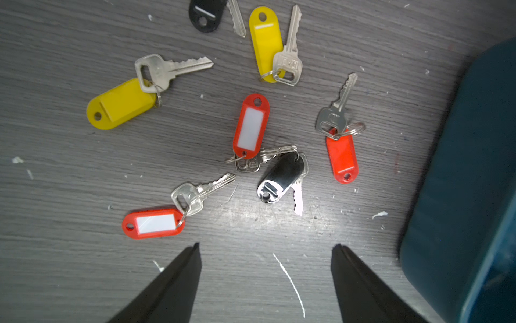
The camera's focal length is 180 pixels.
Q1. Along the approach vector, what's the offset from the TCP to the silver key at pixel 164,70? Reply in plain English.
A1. In the gripper's forward direction, the gap from the tips to the silver key at pixel 164,70 measures 7.9 centimetres.

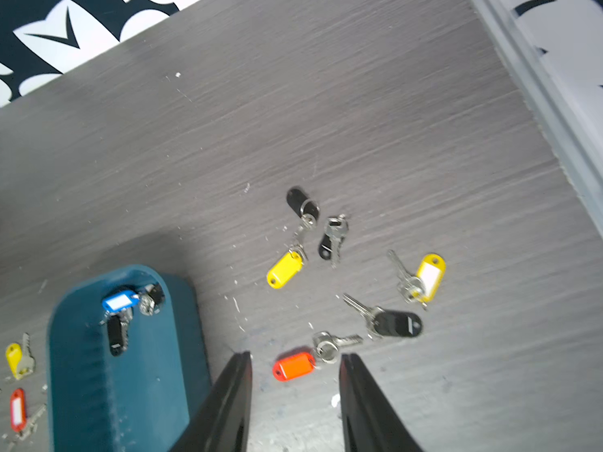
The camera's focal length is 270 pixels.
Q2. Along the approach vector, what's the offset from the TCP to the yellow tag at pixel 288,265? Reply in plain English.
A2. In the gripper's forward direction, the gap from the tips to the yellow tag at pixel 288,265 measures 19.8 centimetres.

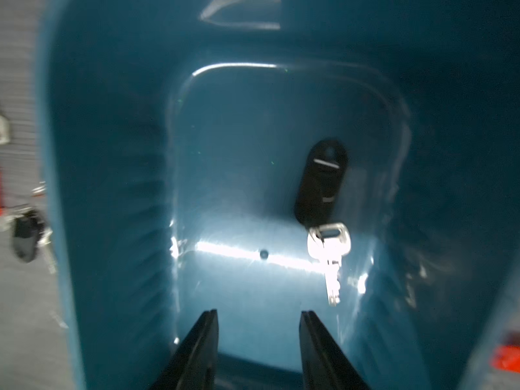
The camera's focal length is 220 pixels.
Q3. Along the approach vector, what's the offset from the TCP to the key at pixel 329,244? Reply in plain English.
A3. In the gripper's forward direction, the gap from the tips to the key at pixel 329,244 measures 4.5 centimetres.

